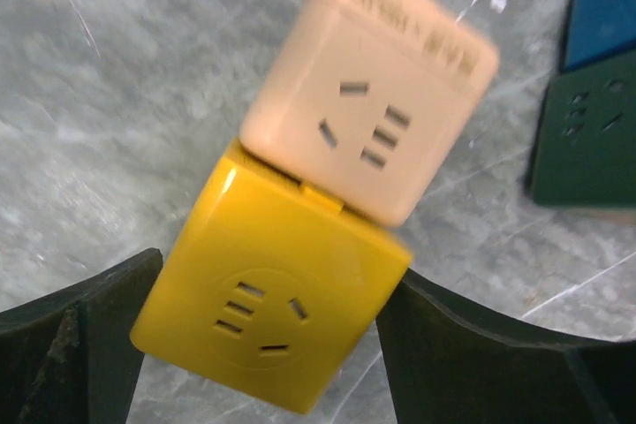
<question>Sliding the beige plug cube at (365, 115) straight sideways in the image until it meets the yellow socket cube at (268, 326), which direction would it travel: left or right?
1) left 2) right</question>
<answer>1</answer>
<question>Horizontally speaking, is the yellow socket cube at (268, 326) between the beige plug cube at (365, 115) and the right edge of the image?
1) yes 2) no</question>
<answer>2</answer>
